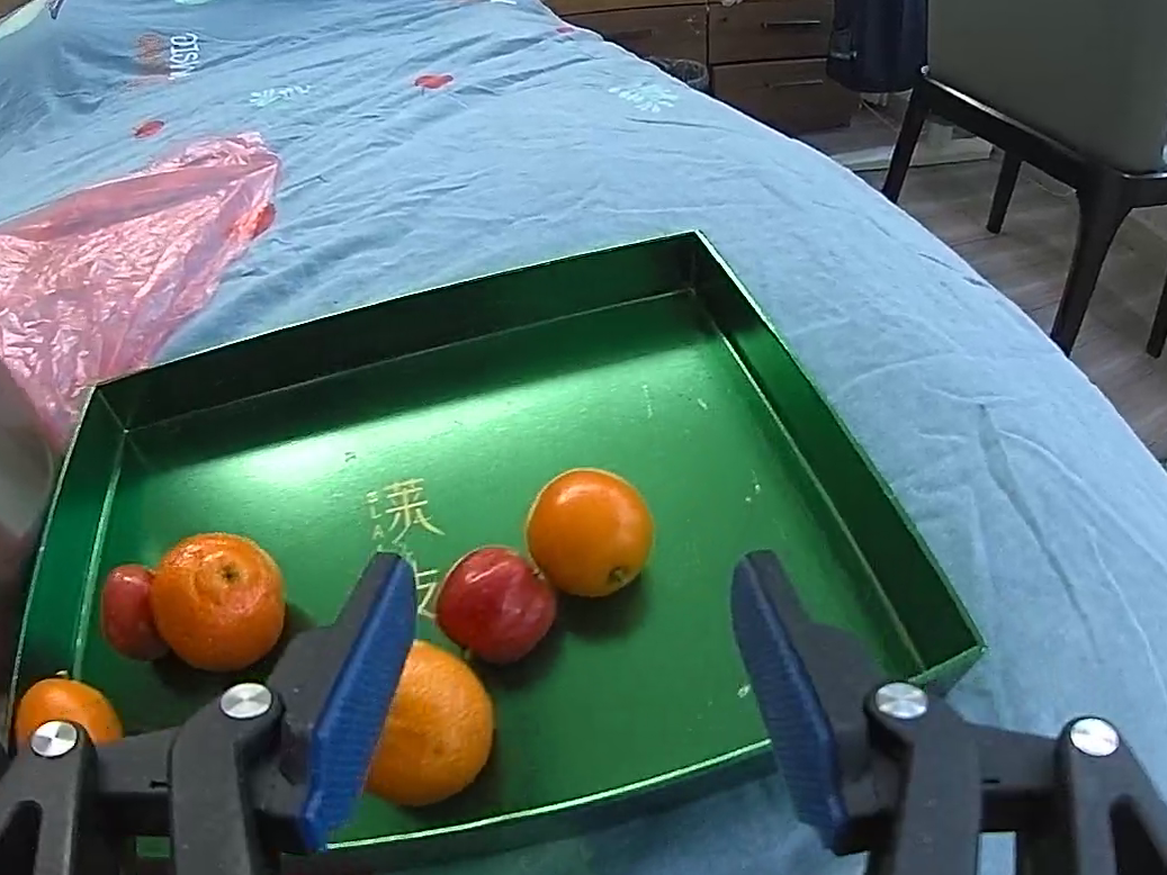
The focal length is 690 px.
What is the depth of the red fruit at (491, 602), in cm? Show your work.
Real size ≈ 3.3 cm
Edge pixels: (454, 565), (535, 646)
Size in the image = √((535 − 454)² + (646 − 565)²) = 115 px
Distance = focal length × real size / size in the image = 690 × 3.3 / 115 = 19.8 cm
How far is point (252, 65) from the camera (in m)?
0.833
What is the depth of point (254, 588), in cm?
19.8
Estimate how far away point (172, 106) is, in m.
0.731
